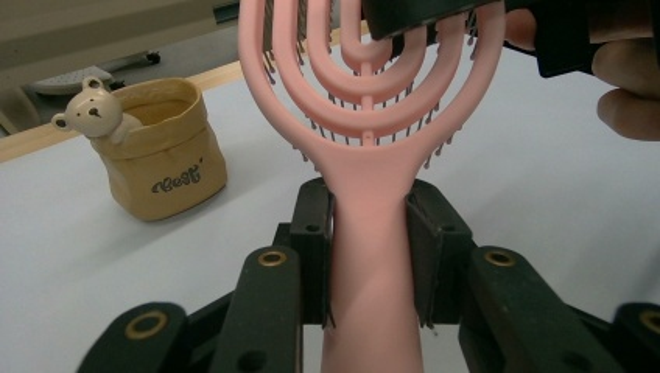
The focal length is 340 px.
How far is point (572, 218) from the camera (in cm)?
23.8
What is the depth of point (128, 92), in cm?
24.6
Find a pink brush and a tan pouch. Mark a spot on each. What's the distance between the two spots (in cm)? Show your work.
Pink brush: pixel (369, 215), depth ≈ 7.7 cm
Tan pouch: pixel (165, 167), depth ≈ 22.5 cm
Offset in the image plane ≈ 12.0 cm
Depth offset = 22.5 - 7.7 = 14.8 cm
Distance = √(offset in the image plane² + depth offset²) = √(12.0² + 14.8²) = 19.1 cm
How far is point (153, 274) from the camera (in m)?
0.221
